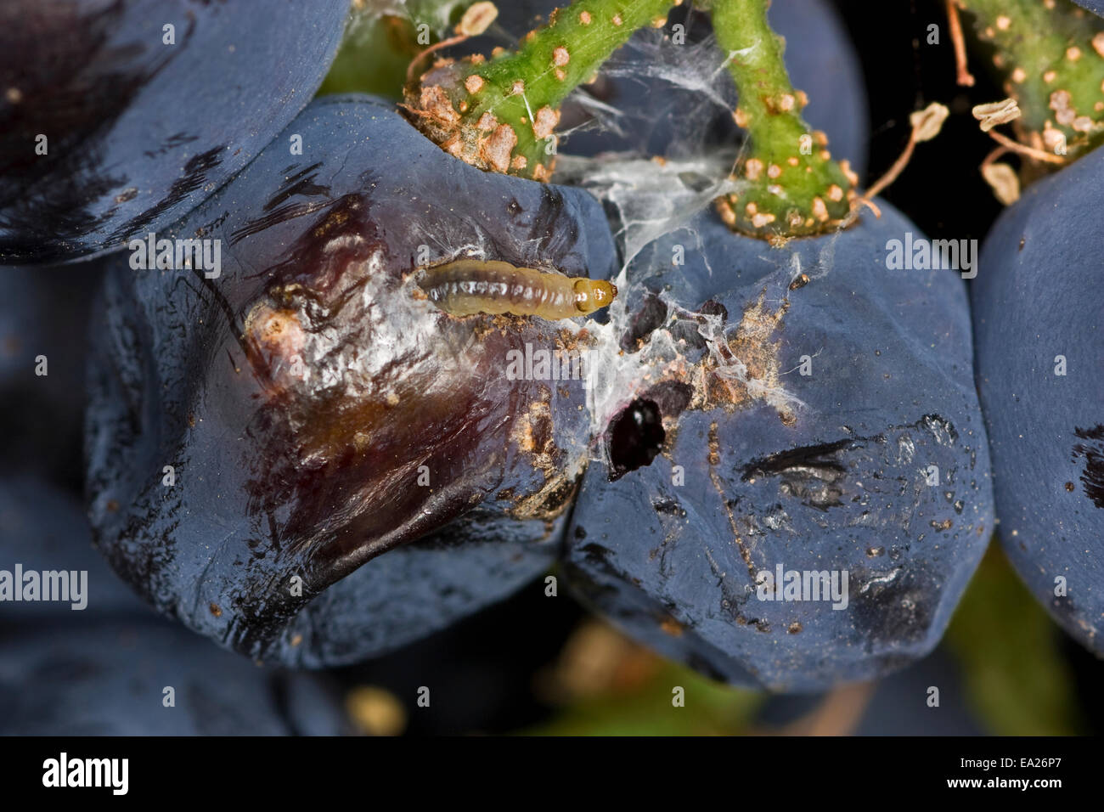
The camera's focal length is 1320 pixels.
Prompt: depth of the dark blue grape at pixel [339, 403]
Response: 1.5 in

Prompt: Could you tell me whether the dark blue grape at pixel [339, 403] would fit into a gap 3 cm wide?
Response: yep

